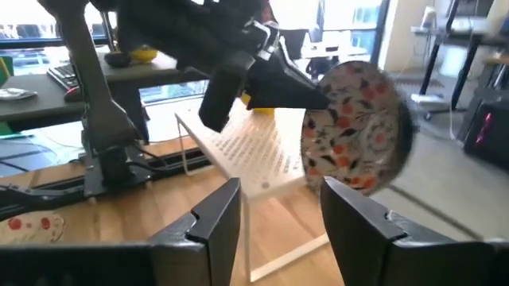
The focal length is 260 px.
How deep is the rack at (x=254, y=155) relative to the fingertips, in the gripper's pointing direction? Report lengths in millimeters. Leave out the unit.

246

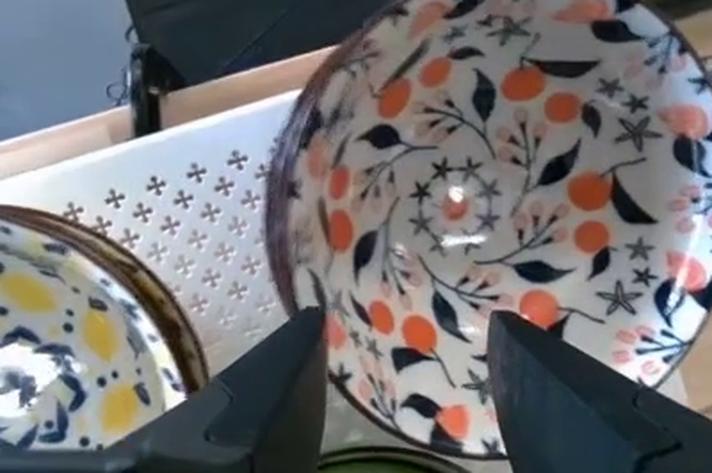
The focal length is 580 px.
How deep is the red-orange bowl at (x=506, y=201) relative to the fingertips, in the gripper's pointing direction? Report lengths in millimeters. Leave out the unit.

83

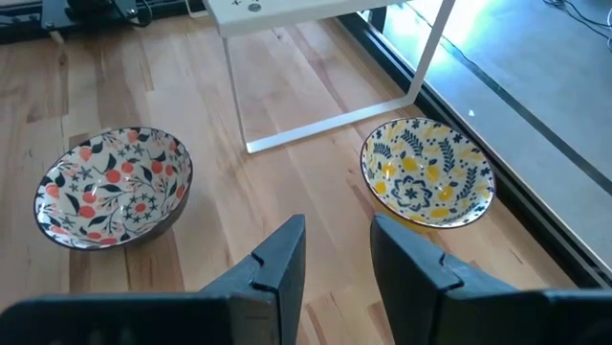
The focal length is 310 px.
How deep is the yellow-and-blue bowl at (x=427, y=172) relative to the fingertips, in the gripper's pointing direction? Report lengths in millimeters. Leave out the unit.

208

